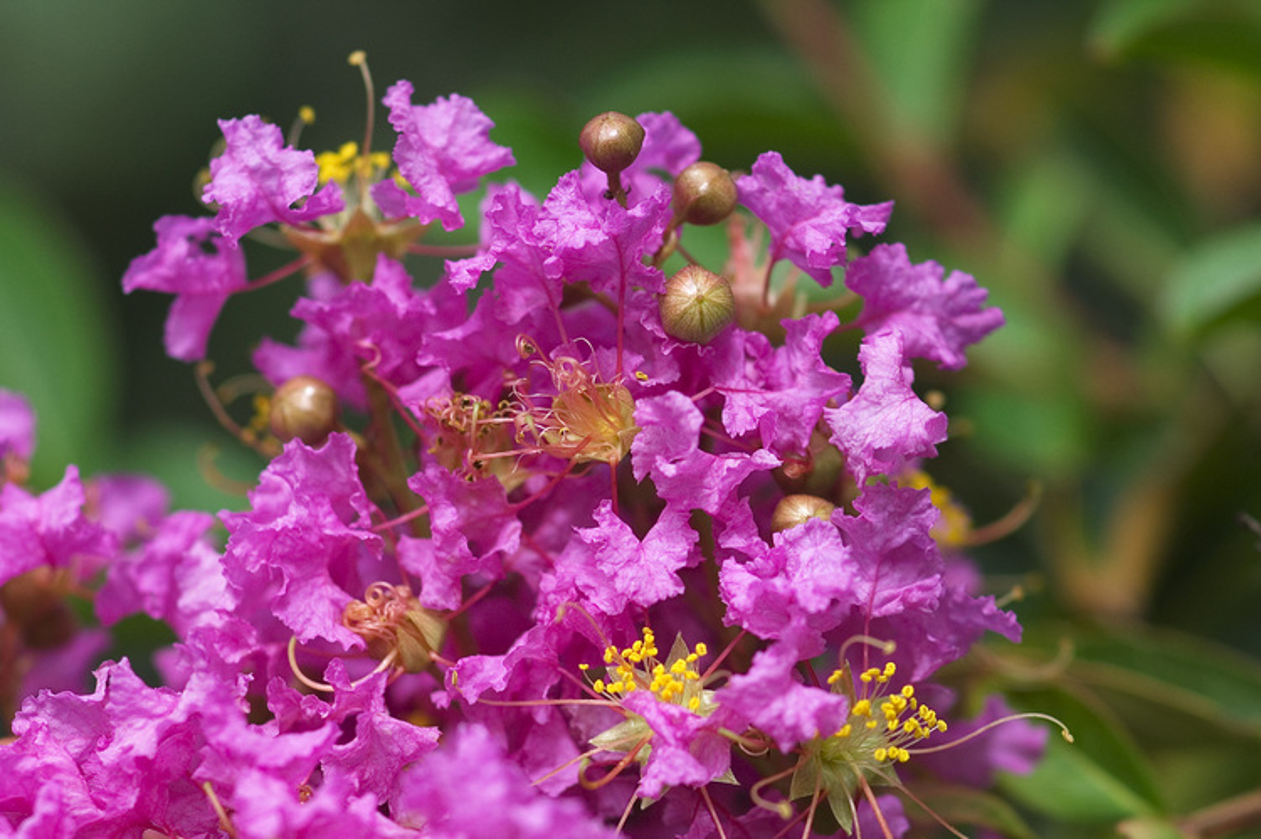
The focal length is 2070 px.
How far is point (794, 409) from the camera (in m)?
0.20
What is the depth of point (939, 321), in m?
0.22
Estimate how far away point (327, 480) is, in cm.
20.7
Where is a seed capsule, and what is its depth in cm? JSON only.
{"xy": [696, 305], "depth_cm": 19.9}
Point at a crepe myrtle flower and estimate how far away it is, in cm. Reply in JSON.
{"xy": [315, 204], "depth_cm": 21.3}
